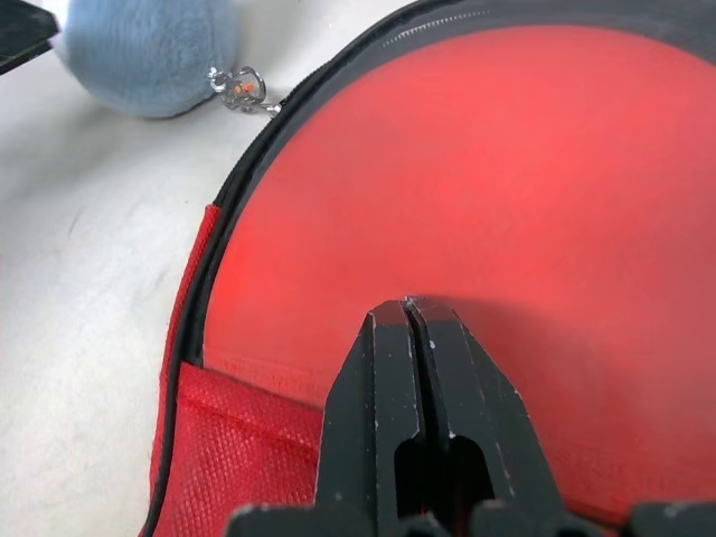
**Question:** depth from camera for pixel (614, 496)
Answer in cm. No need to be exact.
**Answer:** The camera is 8 centimetres from pixel (614, 496).

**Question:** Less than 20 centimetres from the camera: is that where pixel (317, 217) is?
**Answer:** Yes.

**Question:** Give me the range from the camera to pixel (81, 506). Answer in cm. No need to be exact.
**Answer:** Estimated at 13 centimetres.

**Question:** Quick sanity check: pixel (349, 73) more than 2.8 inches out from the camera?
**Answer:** Yes.

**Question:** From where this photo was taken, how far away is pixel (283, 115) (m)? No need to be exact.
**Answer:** That's 0.15 metres.

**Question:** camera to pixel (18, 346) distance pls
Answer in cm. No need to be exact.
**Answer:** Pixel (18, 346) sits about 17 centimetres away.

